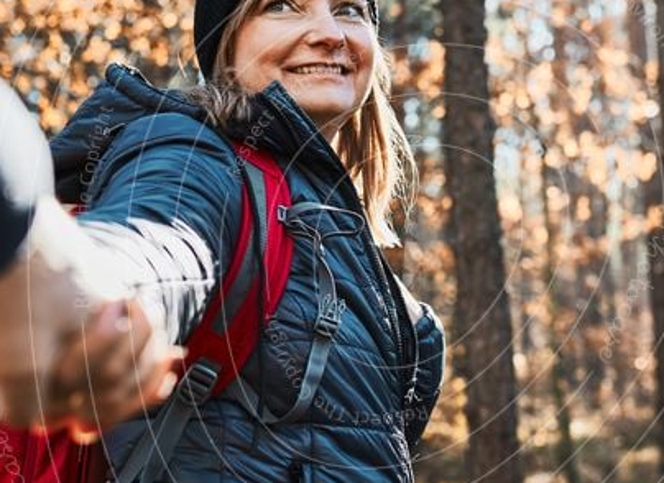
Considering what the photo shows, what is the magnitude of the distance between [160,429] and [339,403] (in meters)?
0.30

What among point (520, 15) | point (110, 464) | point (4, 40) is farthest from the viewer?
point (520, 15)

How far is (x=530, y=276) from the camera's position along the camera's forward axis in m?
12.2

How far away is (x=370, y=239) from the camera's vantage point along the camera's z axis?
184 cm

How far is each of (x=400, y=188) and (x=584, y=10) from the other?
863 centimetres

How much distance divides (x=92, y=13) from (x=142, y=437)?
4991mm

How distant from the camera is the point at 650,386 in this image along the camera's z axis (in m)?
24.1

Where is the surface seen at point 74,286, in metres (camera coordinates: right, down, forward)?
(-0.22, 0.04, 0.87)

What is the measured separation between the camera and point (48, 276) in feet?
2.78

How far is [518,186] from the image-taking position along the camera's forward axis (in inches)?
420

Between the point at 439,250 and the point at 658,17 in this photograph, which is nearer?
the point at 439,250

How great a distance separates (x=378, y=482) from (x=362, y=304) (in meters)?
0.31

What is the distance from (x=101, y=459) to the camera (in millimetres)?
1622

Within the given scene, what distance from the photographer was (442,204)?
674 centimetres

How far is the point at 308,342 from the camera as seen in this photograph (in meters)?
1.61

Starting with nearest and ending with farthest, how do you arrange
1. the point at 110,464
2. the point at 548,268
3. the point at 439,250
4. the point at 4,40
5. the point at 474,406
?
the point at 110,464 < the point at 474,406 < the point at 4,40 < the point at 439,250 < the point at 548,268

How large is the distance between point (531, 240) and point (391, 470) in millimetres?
9455

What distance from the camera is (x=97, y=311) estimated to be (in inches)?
36.0

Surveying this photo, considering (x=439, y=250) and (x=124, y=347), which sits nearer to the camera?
(x=124, y=347)

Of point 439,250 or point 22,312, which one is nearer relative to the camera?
point 22,312

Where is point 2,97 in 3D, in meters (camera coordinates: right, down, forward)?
(-0.26, -0.11, 0.81)

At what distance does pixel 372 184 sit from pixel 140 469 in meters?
1.03

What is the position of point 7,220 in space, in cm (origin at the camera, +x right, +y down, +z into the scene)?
(-25, -2, 79)
